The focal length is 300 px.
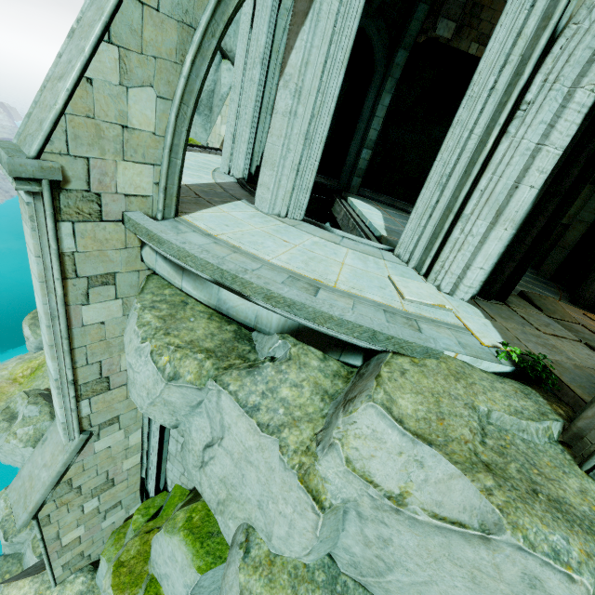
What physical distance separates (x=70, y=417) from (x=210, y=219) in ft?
14.2

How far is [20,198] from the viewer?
364cm

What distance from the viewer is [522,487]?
2.14 m

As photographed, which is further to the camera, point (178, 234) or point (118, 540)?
point (118, 540)

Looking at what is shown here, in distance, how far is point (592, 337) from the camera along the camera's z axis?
5.21m

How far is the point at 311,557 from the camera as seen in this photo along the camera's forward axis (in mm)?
2779

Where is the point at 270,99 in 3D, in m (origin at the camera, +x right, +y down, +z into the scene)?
(-0.78, -5.63, 8.48)

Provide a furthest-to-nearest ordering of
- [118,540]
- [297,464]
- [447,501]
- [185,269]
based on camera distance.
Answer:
[118,540] → [185,269] → [297,464] → [447,501]

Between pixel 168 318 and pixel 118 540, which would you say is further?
pixel 118 540

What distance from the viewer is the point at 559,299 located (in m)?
6.95

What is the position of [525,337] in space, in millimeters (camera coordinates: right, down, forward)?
(3347, 579, 4363)

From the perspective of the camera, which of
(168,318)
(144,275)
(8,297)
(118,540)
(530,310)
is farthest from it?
(8,297)

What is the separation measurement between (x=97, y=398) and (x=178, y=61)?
18.2 feet

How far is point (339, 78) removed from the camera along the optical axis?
5500 millimetres

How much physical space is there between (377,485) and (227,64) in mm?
15742

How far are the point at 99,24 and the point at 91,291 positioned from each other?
3.21m

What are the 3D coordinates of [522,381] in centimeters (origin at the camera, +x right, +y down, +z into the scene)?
(278, 104, 366)

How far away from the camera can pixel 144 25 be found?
3344 mm

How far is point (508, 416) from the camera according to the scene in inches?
108

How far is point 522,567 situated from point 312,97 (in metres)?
6.54

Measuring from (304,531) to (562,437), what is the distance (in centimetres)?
256

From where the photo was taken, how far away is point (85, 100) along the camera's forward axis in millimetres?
3314

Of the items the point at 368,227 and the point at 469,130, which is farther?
the point at 368,227
